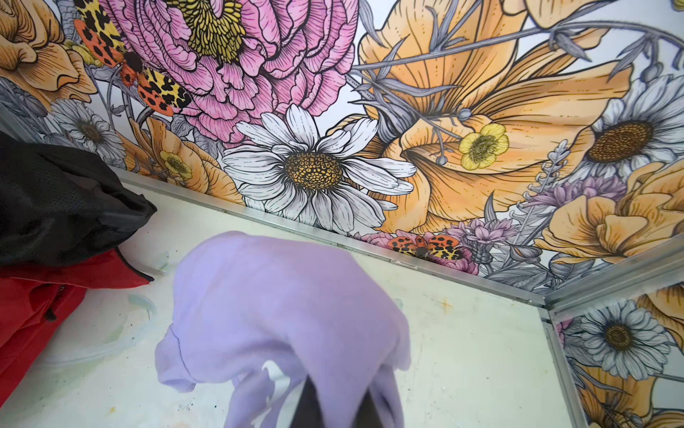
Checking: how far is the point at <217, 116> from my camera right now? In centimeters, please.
38.0 centimetres
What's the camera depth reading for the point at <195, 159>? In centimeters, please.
45.9 centimetres
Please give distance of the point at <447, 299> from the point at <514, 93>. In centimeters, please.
33.5 centimetres
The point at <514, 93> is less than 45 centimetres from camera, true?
yes
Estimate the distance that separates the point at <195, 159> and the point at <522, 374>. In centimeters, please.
69.2 centimetres
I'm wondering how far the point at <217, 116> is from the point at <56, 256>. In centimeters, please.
25.4 centimetres
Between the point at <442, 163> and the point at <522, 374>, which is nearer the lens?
the point at <442, 163>
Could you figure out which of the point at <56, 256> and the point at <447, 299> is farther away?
the point at <447, 299>
